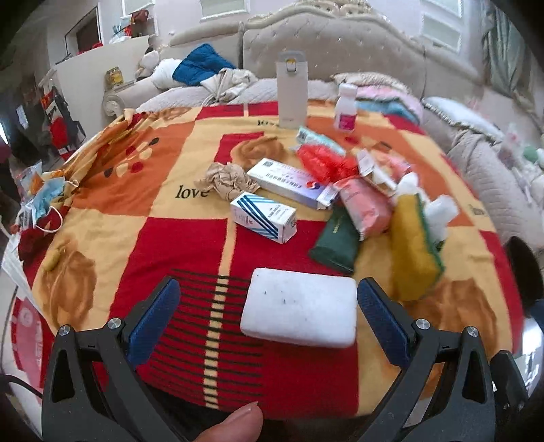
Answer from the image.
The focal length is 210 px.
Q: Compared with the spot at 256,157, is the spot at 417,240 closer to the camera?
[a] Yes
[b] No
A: a
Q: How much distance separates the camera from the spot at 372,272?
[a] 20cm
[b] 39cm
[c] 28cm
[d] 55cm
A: a
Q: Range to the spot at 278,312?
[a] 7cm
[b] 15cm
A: b
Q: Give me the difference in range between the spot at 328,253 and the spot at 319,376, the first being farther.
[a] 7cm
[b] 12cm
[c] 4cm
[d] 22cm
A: a
